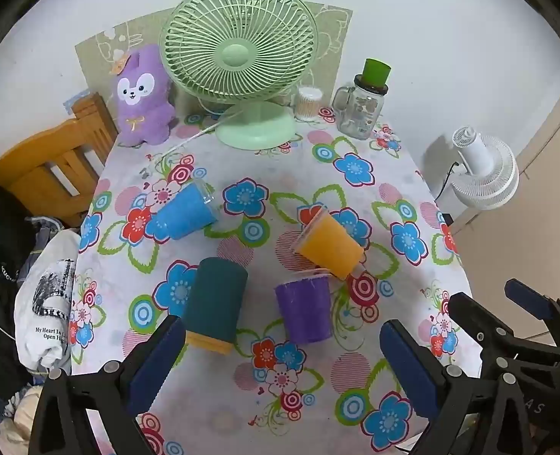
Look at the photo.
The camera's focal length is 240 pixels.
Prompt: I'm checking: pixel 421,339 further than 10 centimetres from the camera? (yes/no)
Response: yes

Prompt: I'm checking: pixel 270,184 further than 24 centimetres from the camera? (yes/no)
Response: yes

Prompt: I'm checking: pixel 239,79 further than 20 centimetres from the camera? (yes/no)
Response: yes

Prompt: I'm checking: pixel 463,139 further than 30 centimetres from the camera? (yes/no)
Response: yes

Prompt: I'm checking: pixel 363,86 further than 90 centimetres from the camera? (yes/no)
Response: no

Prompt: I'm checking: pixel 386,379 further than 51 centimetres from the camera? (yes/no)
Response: no

